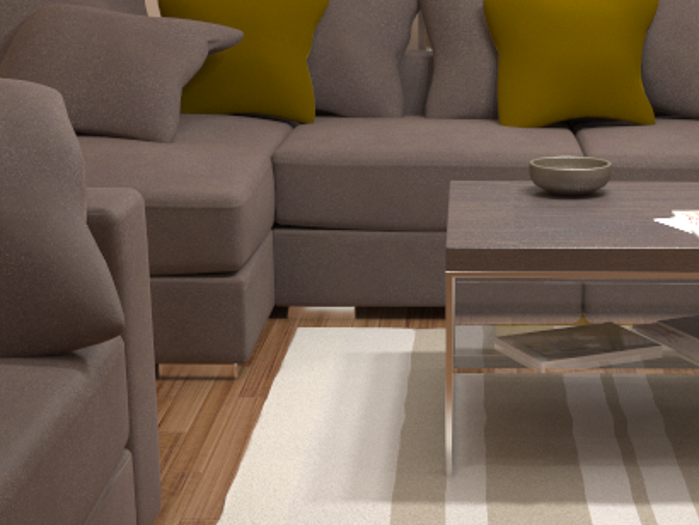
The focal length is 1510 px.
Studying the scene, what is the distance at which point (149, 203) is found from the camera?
4.22m

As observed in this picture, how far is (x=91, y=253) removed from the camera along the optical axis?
272 cm

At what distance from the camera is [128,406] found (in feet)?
9.65

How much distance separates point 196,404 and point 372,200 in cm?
102

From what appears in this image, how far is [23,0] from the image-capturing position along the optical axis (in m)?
5.28

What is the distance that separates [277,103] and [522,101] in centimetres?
88

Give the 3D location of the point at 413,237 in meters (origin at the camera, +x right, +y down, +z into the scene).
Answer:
(0.21, -0.08, 4.84)

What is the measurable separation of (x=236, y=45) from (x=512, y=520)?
2683 mm

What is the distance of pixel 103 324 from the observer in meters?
2.63

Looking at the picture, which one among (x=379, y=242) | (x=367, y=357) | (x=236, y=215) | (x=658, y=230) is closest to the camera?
(x=658, y=230)

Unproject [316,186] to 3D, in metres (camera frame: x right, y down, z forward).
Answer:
(-0.10, -0.24, 4.82)

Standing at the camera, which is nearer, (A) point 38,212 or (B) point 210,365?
(A) point 38,212

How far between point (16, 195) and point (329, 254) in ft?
7.33

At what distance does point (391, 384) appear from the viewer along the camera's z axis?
4239 mm

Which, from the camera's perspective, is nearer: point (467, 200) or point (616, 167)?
point (467, 200)

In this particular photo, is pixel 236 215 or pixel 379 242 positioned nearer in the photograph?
pixel 236 215

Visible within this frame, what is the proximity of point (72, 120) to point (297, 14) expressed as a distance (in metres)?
1.07

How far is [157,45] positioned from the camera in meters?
4.94

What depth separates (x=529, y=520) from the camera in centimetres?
326

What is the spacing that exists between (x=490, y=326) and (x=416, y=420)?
1.06 feet

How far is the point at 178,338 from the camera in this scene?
430 cm

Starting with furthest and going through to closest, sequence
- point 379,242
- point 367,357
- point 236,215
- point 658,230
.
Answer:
point 379,242
point 367,357
point 236,215
point 658,230

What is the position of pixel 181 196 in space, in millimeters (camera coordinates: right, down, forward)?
(-455, -177, 4214)
